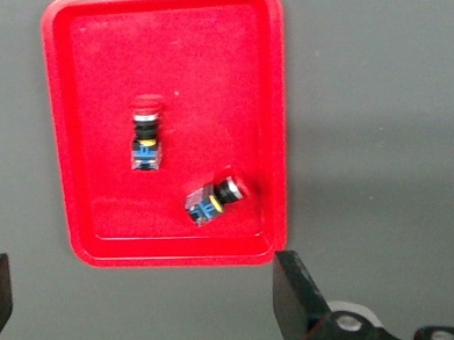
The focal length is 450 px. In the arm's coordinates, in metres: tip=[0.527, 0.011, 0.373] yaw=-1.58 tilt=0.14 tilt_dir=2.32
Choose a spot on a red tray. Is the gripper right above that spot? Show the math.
Red tray: pixel (200, 45)
Where the gripper would land: (196, 104)
Error right in the picture: about 0.005 m
Error up in the picture: about 0.070 m
Picture right, in the arm's axes = (cos(yaw), sin(yaw)) = (cos(-1.58), sin(-1.58)) = (-0.009, -1.000)
Picture up, in the arm's axes = (-sin(yaw), cos(yaw)) = (1.000, -0.009)
Move = error right * picture right + error up * picture up = 0.005 * (-0.009, -1.000) + 0.070 * (1.000, -0.009) = (0.070, -0.006) m
New position = tip + move = (0.527, 0.011) + (0.070, -0.006) = (0.597, 0.005) m
Length of the move = sqrt(0.070^2 + (-0.006)^2) = 0.070 m
Lined up (within 0.02 m)? 0.070 >= 0.02, so no
